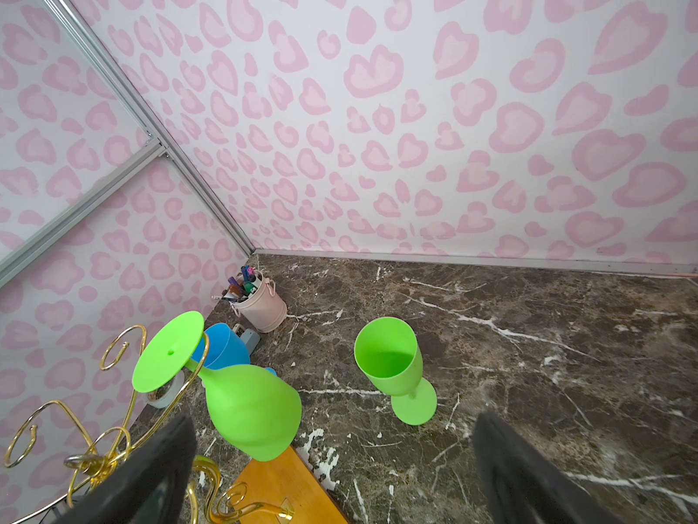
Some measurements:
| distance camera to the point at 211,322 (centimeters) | 81 |
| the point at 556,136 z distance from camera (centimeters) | 44 |
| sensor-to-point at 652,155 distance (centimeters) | 41 |
